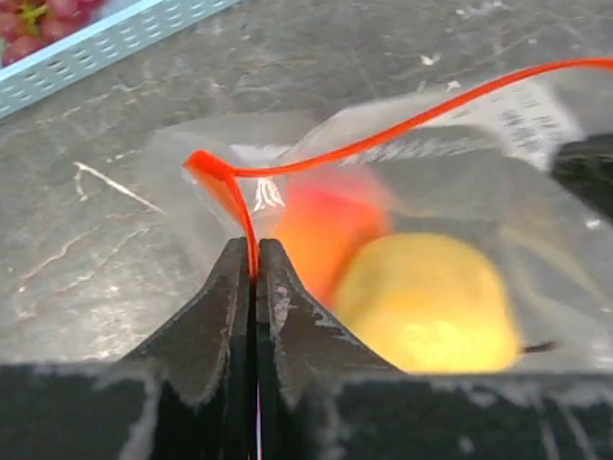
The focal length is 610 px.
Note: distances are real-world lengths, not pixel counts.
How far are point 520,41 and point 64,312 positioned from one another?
35.1 cm

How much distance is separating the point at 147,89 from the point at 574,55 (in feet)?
0.954

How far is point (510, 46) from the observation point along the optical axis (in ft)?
1.358

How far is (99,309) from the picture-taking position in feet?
1.253

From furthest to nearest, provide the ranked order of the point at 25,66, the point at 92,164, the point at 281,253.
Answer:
the point at 92,164 > the point at 25,66 > the point at 281,253

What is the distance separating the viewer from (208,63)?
390 millimetres

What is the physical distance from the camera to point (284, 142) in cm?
39.6

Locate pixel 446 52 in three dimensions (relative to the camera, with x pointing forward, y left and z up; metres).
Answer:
(0.409, -0.094, 0.121)

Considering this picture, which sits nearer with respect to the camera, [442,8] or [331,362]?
[331,362]

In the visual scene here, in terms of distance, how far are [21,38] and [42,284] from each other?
15.3cm

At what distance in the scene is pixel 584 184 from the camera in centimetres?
19.7

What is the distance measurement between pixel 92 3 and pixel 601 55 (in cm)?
34.2

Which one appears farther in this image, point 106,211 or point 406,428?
point 106,211

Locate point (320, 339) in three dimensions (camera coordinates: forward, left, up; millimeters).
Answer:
(89, -2, -15)

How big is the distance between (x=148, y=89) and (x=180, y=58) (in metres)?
0.029

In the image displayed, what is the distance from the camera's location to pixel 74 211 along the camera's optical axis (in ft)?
1.247

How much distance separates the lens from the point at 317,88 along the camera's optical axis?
1.307 ft

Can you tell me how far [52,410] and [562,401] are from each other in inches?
1.08

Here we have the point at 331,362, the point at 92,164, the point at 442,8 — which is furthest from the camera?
the point at 442,8

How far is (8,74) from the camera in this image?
296 millimetres

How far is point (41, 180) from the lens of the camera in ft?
1.239

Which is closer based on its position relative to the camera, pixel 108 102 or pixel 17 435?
pixel 17 435

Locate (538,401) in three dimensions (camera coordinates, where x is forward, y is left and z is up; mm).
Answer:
(35, -12, -9)
